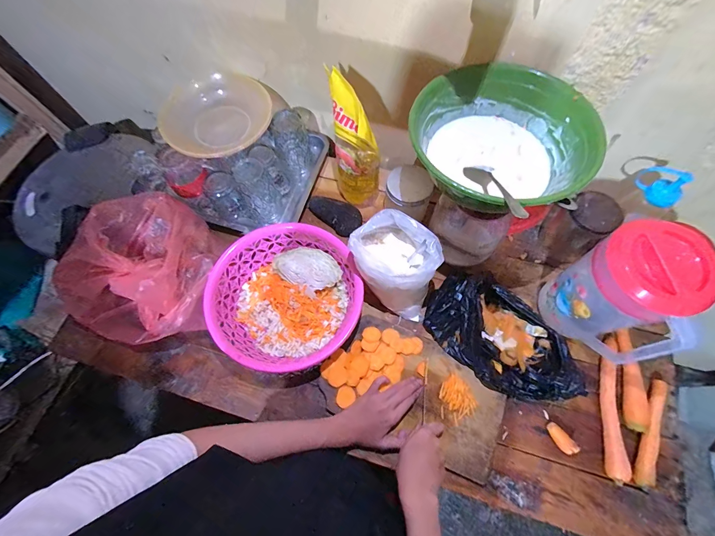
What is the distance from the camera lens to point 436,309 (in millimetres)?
606

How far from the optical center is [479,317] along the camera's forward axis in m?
0.566

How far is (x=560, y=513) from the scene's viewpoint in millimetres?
496

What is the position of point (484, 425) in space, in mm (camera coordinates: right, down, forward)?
(205, 256, 529)

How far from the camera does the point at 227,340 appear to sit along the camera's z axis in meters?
0.537

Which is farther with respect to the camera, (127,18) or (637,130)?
(127,18)

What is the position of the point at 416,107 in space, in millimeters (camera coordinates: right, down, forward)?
(82, -224, 457)

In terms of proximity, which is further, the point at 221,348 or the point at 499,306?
the point at 499,306

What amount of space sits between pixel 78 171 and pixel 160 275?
0.649m

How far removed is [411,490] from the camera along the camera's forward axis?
1.334 feet

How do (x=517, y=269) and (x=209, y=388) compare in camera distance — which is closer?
(x=209, y=388)

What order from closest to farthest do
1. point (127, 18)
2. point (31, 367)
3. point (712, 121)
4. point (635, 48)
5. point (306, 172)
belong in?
point (635, 48) < point (712, 121) < point (306, 172) < point (127, 18) < point (31, 367)

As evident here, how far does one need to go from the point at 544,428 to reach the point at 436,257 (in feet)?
1.114

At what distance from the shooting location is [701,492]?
3.837ft

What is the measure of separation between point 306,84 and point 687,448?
1.789m

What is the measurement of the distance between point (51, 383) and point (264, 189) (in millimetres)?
1230

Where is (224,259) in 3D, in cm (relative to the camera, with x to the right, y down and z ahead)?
(-24.0, -1.6, 58.8)

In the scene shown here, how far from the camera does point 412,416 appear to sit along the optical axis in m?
0.538

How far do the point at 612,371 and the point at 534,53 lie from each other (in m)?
0.532

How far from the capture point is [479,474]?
1.631 ft

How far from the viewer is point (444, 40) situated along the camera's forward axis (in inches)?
20.16

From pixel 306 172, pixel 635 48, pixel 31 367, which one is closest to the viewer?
pixel 635 48

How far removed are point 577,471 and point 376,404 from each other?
0.335m
